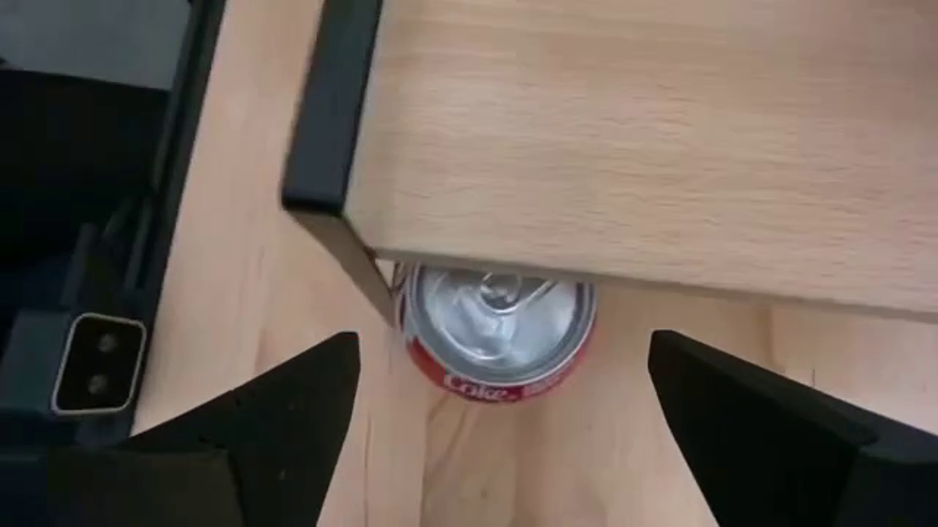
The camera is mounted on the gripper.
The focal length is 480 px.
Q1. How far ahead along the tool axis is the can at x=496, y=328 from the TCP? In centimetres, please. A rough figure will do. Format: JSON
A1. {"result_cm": 2}

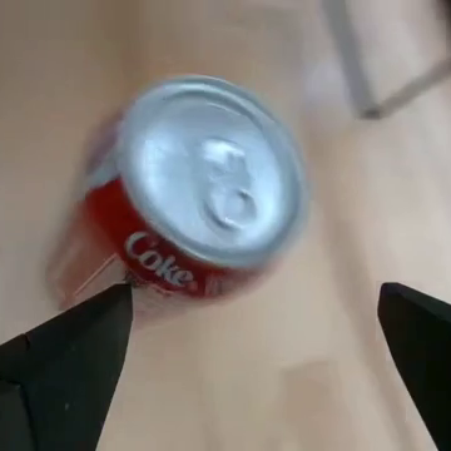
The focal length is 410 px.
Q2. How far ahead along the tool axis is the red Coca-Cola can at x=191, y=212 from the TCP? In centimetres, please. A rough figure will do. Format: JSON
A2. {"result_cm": 1}

